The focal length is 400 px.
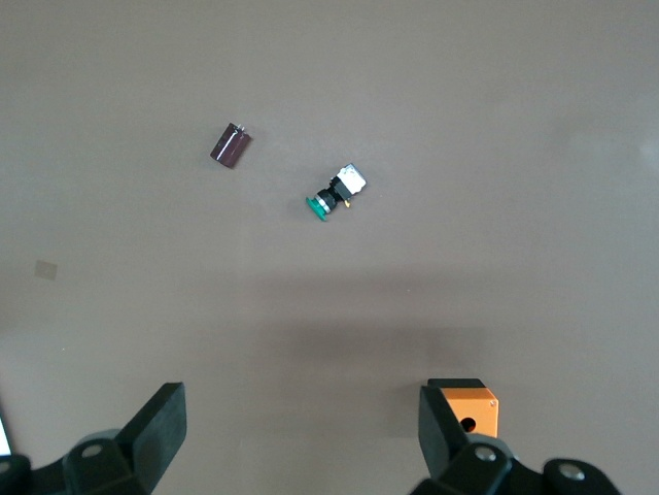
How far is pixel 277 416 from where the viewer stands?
57.6cm

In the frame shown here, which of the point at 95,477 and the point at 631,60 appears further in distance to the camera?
the point at 631,60

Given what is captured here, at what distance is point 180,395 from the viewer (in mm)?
146

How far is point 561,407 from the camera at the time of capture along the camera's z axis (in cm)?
57.1

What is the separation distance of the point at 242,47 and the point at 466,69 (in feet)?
0.975

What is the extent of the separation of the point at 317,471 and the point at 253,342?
21.7cm

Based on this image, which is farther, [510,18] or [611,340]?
[611,340]

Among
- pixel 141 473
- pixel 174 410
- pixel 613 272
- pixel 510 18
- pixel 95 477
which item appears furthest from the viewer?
pixel 613 272

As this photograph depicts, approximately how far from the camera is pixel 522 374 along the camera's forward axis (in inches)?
22.30

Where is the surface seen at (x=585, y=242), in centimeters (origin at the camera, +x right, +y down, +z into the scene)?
(34.9, -0.9, 54.5)

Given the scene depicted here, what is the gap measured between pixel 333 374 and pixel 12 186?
0.516m

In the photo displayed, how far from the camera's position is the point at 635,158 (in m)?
0.532

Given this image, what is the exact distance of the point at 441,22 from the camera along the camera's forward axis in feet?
1.693

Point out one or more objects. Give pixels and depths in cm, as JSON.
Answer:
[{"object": "green-capped button", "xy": [336, 193], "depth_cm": 52.3}, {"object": "dark maroon cylinder", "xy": [230, 145], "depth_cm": 51.8}]

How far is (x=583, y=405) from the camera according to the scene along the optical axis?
22.46 inches

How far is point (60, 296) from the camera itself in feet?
1.837

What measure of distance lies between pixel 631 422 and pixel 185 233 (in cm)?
69.2

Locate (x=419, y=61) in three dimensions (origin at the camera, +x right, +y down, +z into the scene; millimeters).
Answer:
(115, -247, 522)
